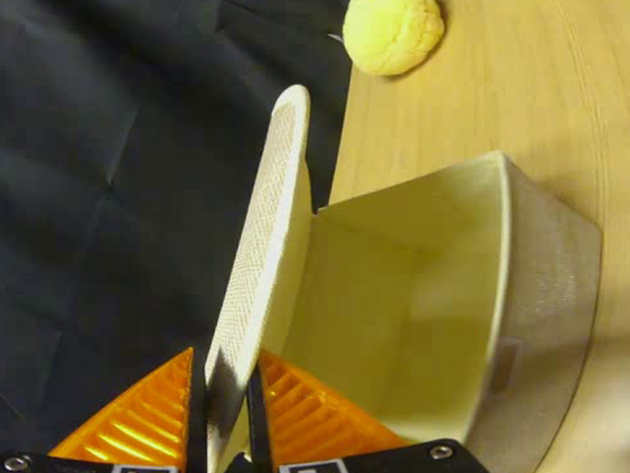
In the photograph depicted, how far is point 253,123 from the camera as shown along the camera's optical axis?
1.014 metres

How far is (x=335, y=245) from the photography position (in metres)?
0.364

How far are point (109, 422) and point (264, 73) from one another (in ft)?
3.407

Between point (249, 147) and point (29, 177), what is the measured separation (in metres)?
0.522

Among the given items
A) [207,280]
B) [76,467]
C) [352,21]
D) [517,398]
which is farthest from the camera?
[207,280]

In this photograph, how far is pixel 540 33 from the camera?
1.300 feet

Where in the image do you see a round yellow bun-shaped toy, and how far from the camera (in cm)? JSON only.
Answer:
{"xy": [393, 25], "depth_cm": 50.4}

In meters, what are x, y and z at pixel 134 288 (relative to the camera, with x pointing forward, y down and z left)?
(0.837, 0.135, 0.370)

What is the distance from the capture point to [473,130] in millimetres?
472

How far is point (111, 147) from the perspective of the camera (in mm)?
821

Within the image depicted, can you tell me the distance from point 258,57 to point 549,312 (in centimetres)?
97.2

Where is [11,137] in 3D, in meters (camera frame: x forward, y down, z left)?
(0.698, -0.221, 0.623)

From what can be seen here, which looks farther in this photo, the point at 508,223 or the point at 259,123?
the point at 259,123

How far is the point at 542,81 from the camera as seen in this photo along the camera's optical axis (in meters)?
0.393

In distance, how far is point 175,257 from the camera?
891mm

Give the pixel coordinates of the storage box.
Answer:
(477, 302)

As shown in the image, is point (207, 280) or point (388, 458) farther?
point (207, 280)

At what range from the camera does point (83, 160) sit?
0.788 m

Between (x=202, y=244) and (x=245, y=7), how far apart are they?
0.673 meters
